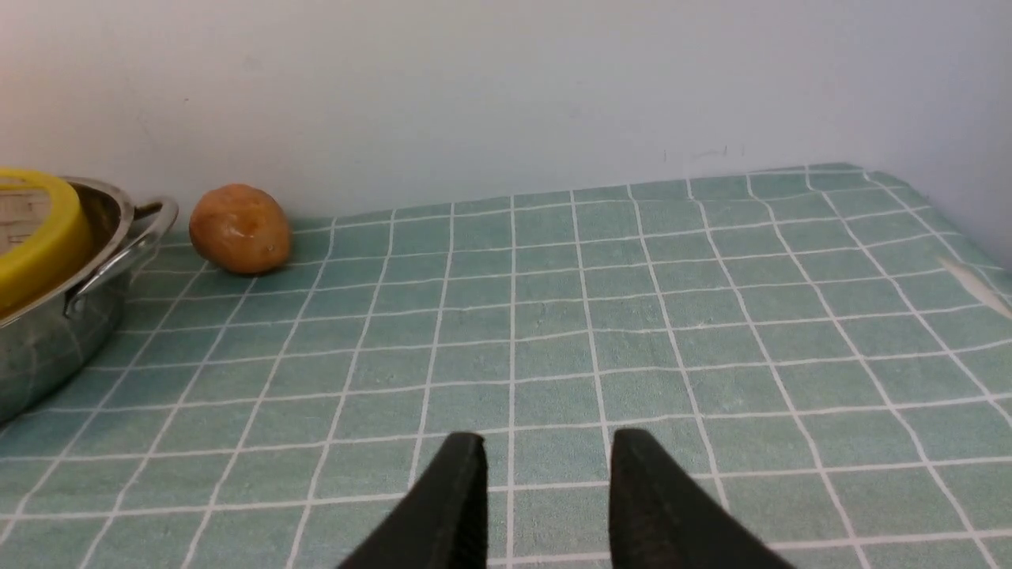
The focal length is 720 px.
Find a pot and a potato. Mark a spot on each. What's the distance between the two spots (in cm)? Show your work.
Pot: pixel (47, 332), depth ≈ 39.2 cm
Potato: pixel (240, 229), depth ≈ 49.6 cm
Gap across the image ≈ 9.3 cm
Depth gap = 49.6 - 39.2 = 10.4 cm
Distance = √(gap across the image² + depth gap²) = √(9.3² + 10.4²) = 14.0 cm
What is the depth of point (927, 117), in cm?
55.2
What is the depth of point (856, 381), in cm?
36.6
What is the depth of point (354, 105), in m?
0.540
